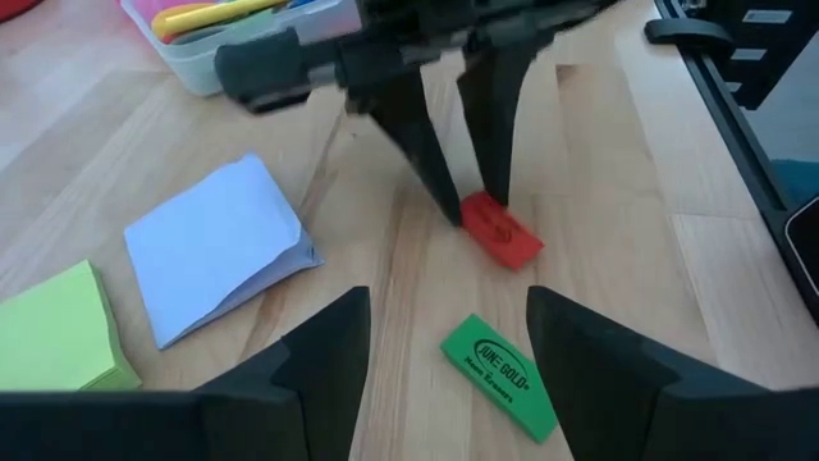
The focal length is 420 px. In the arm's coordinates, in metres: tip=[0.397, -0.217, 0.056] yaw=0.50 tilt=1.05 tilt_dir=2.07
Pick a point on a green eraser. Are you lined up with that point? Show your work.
Green eraser: at (488, 359)
Going straight down, the gripper lands at: (437, 388)
Offset right in the image ≈ 0.019 m
Offset up in the image ≈ 0.009 m
Image right, in the arm's axes = (cos(yaw), sin(yaw)) = (cos(0.50), sin(0.50)) = (0.878, 0.479)
Image up, in the arm's axes = (-sin(yaw), cos(yaw)) = (-0.479, 0.878)
Move = offset right × image right + offset up × image up = 0.019 × (0.878, 0.479) + 0.009 × (-0.479, 0.878) = (0.012, 0.017) m
Target = tip + move = (0.397, -0.217) + (0.012, 0.017) = (0.409, -0.200) m
Length of the move = √(0.012² + 0.017²) = 0.021 m
Lined up (within 0.02 m)? 0.021 ≥ 0.02, so no
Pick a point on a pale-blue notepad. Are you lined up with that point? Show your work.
Pale-blue notepad: at (220, 242)
Going straight down, the gripper lands at: (437, 388)
Offset right in the image ≈ -0.097 m
Offset up in the image ≈ 0.062 m
Image right, in the arm's axes = (cos(yaw), sin(yaw)) = (cos(0.50), sin(0.50)) = (0.878, 0.479)
Image up, in the arm's axes = (-sin(yaw), cos(yaw)) = (-0.479, 0.878)
Move = offset right × image right + offset up × image up = -0.097 × (0.878, 0.479) + 0.062 × (-0.479, 0.878) = (-0.115, 0.008) m
Target = tip + move = (0.397, -0.217) + (-0.115, 0.008) = (0.282, -0.209) m
Length of the move = √((-0.115)² + 0.008²) = 0.115 m
Lined up (within 0.02 m)? 0.115 ≥ 0.02, so no
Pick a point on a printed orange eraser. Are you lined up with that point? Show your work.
Printed orange eraser: at (507, 241)
Going straight down, the gripper lands at: (437, 388)
Offset right in the image ≈ 0.034 m
Offset up in the image ≈ 0.064 m
Image right, in the arm's axes = (cos(yaw), sin(yaw)) = (cos(0.50), sin(0.50)) = (0.878, 0.479)
Image up, in the arm's axes = (-sin(yaw), cos(yaw)) = (-0.479, 0.878)
Move = offset right × image right + offset up × image up = 0.034 × (0.878, 0.479) + 0.064 × (-0.479, 0.878) = (-0.001, 0.072) m
Target = tip + move = (0.397, -0.217) + (-0.001, 0.072) = (0.396, -0.145) m
Length of the move = √((-0.001)² + 0.072²) = 0.072 m
Lined up (within 0.02 m)? 0.072 ≥ 0.02, so no
